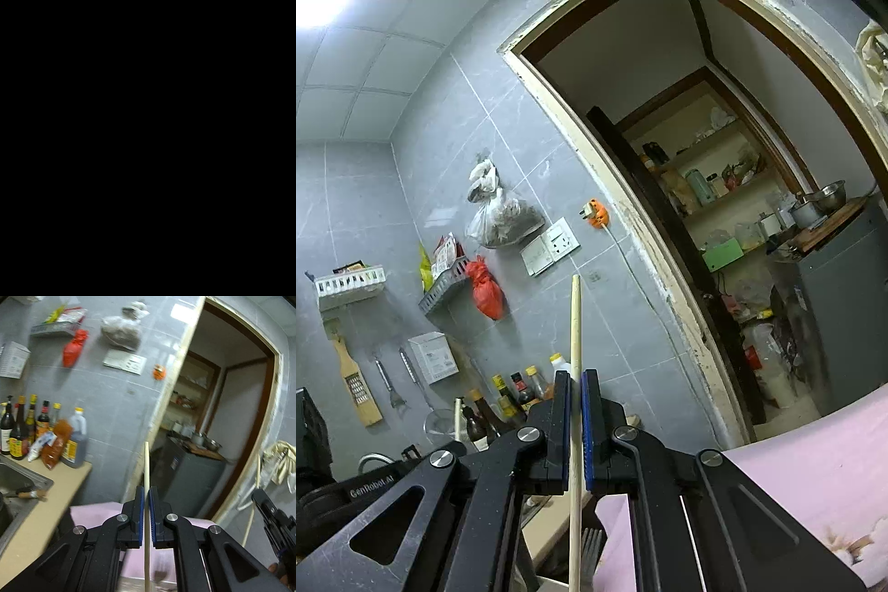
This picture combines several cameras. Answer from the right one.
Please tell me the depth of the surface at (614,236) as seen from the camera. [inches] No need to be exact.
About 25 inches.
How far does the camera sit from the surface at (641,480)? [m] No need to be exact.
That's 0.06 metres.
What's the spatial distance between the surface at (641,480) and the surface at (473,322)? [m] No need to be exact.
The distance is about 0.97 metres.
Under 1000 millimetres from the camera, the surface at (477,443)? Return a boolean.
true
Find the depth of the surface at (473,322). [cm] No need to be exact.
93 centimetres, roughly.
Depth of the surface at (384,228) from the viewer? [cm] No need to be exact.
Around 88 centimetres.
